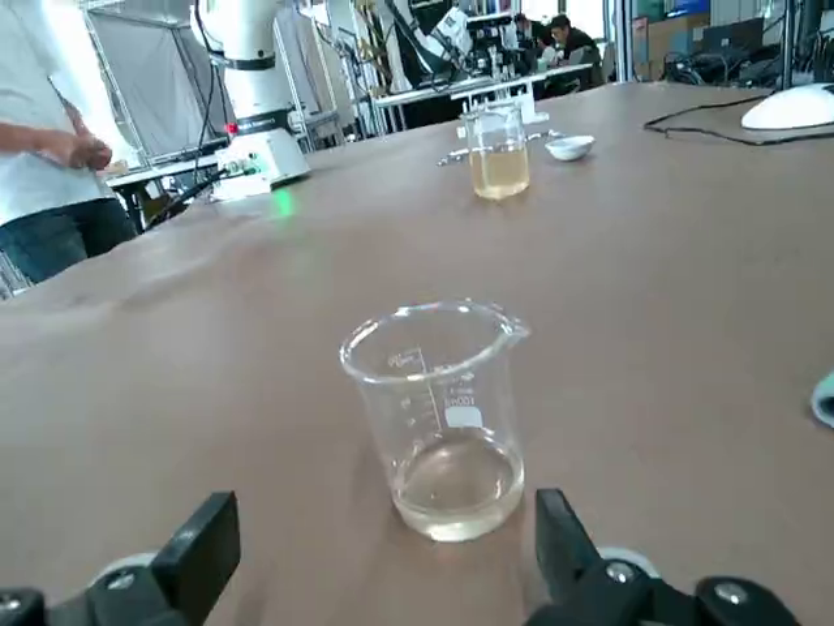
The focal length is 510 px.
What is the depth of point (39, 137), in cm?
121.0
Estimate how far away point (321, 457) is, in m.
0.239
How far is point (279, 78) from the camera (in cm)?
106.1
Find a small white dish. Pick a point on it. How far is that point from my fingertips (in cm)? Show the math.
Where the fingertips would meet: pixel (391, 492), depth ≈ 15.6 cm
Small white dish: pixel (568, 149), depth ≈ 70.4 cm
Forward = object depth − fingertip depth = 70.4 − 15.6 = 54.8 cm
Right of the fingertips ≈ 21.8 cm
Down from the fingertips ≈ -28.7 cm
Distance = √(forward² + right² + down²) = √(54.8² + 21.8² + (-28.7)²) = 65.6 cm
